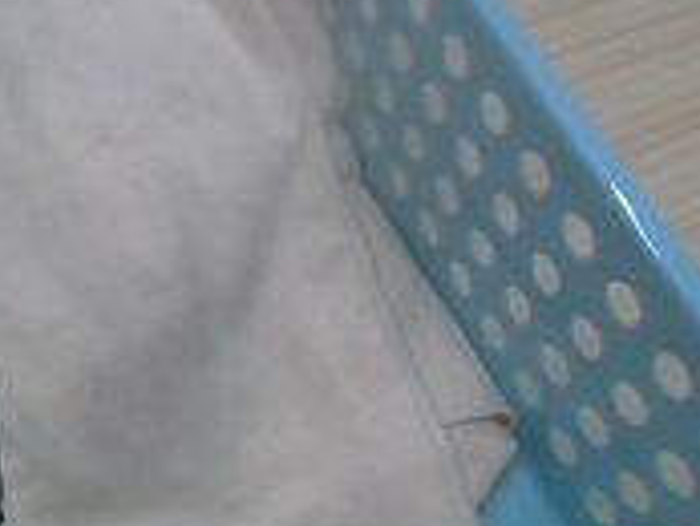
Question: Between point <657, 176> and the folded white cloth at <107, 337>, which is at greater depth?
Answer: point <657, 176>

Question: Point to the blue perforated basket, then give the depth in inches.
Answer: <572, 309>, 7.0 in

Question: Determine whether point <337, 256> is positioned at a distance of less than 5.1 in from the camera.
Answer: no

